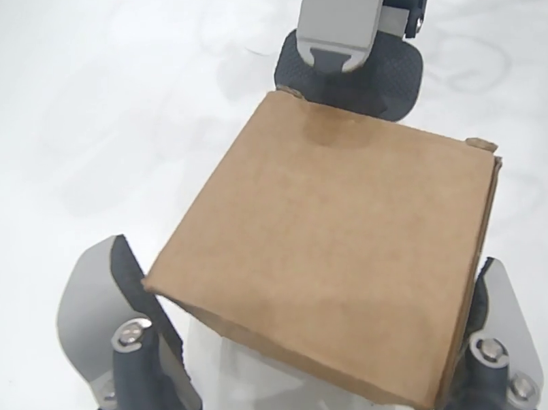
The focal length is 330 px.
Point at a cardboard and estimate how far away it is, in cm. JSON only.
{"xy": [328, 246], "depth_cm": 8.8}
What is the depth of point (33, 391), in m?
0.145
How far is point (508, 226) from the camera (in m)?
0.182
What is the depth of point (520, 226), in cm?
18.2
